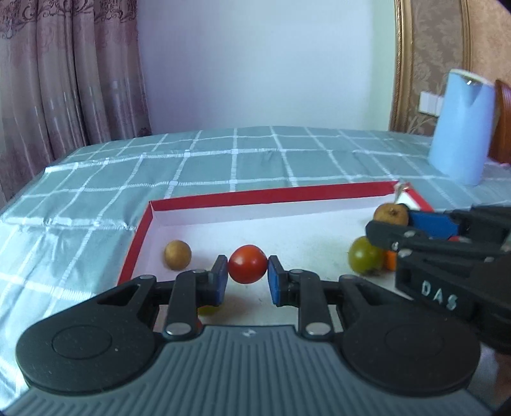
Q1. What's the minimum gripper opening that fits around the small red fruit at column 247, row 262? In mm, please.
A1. 25 mm

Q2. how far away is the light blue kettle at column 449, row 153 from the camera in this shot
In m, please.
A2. 0.365 m

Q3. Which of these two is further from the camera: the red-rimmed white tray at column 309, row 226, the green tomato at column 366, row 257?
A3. the red-rimmed white tray

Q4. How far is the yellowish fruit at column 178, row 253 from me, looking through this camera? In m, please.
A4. 0.200 m

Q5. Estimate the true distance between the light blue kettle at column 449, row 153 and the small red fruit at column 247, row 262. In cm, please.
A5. 50.2 cm

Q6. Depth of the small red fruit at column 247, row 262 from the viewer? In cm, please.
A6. 14.2 cm

